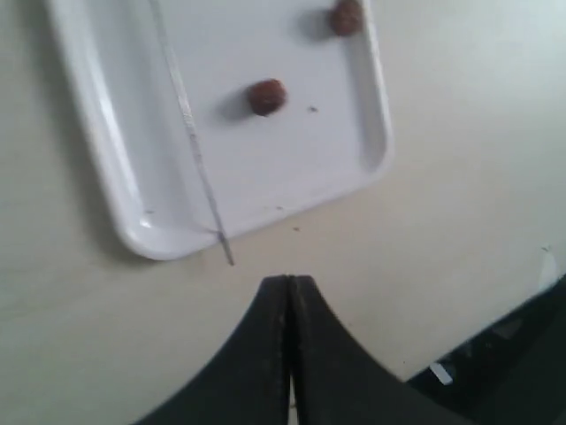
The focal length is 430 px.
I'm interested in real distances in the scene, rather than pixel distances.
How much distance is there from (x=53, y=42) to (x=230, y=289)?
0.18m

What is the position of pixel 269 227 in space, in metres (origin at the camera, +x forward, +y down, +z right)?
(0.297, 0.024, -0.008)

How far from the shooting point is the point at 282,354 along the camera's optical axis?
85 mm

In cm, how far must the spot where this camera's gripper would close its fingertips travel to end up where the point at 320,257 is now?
19.7

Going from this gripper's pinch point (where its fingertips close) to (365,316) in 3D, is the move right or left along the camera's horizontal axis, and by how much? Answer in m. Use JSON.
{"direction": "right", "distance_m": 0.063}

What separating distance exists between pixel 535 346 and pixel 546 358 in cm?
1.3

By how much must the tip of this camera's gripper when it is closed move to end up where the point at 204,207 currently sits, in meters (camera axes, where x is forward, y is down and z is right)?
(0.159, -0.022, -0.051)

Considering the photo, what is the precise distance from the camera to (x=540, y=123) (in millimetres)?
372

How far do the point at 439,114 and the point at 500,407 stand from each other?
25.9 cm

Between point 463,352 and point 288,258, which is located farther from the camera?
point 463,352

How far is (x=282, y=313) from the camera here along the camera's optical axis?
94 mm

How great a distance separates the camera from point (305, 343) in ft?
0.27

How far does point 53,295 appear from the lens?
255 millimetres

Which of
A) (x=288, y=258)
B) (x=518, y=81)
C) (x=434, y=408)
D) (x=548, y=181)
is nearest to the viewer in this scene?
(x=434, y=408)

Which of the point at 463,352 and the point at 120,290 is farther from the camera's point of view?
the point at 463,352

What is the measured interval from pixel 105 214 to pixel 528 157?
33.5 centimetres

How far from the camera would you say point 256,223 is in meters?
0.29

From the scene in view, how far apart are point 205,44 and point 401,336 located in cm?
26.1

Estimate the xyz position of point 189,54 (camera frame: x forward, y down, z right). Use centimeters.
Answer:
(26.6, -8.4, -5.6)

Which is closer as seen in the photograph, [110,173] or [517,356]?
[110,173]

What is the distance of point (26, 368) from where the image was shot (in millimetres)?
254

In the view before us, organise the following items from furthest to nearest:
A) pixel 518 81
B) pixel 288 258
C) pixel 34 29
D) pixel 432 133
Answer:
1. pixel 518 81
2. pixel 432 133
3. pixel 288 258
4. pixel 34 29

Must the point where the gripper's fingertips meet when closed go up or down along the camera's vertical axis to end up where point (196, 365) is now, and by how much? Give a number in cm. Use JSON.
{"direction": "down", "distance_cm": 8.2}

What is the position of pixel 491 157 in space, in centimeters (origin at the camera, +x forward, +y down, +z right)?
(35.8, -2.9, 17.1)

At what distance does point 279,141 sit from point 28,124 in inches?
5.78

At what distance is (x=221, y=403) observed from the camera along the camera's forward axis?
6.4 cm

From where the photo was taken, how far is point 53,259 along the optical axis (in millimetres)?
253
